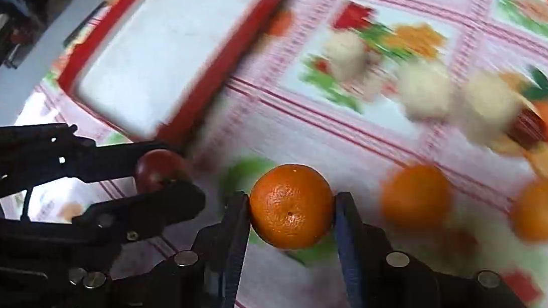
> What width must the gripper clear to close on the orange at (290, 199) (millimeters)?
30
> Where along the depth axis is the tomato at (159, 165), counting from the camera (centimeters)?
13.2
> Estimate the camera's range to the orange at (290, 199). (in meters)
0.107
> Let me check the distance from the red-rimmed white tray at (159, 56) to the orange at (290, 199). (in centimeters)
22.2
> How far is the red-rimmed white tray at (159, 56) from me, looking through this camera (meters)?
0.271
